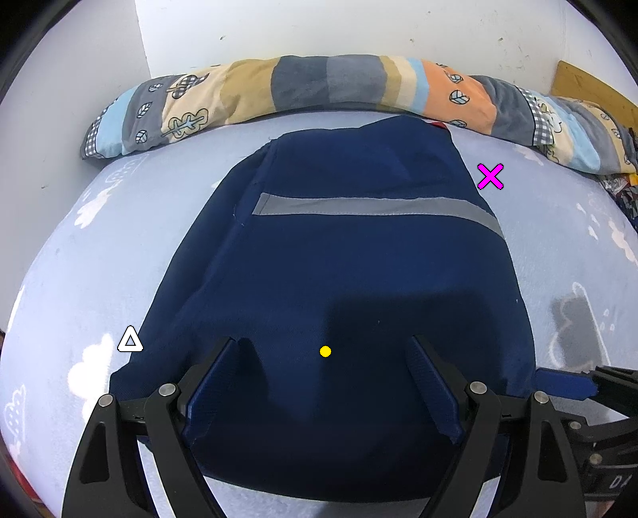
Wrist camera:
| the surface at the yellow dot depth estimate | 11.4 centimetres |
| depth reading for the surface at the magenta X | 28.4 centimetres |
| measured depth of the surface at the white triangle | 16.8 centimetres |
